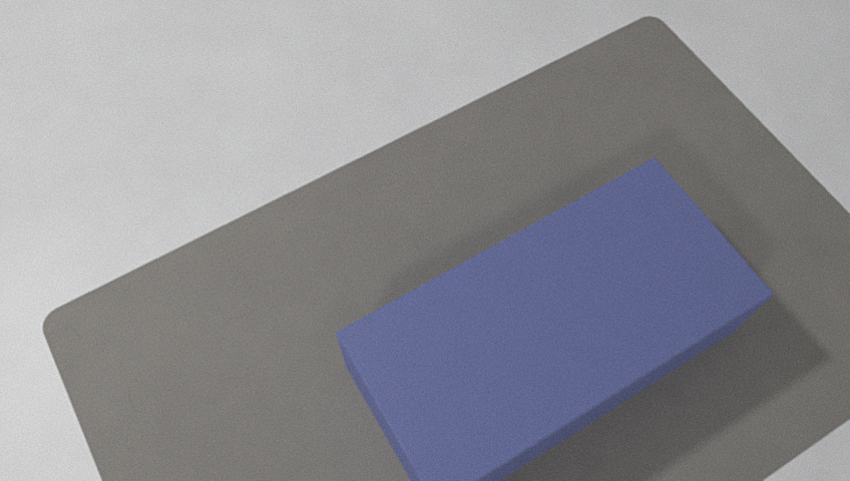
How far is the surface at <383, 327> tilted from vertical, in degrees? 90
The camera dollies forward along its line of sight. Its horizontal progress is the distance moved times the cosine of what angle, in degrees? 63
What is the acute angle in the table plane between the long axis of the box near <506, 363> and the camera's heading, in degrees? 59
